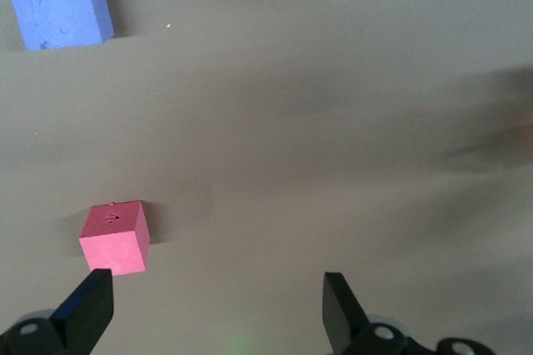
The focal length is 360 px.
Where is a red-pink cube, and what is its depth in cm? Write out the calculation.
Position in the image: (115, 235)
Edge pixels: (109, 204), (119, 274)
Apparent size = √((119 - 109)² + (274 - 204)²) = 71 px
Real size ≈ 8.2 cm
Depth = focal length × real size / apparent size = 360 × 8.2 / 71 = 41.6 cm
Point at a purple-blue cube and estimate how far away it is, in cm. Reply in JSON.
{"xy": [58, 5], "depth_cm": 28.2}
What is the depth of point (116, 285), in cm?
49.0
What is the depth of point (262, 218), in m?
0.473
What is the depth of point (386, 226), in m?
0.510
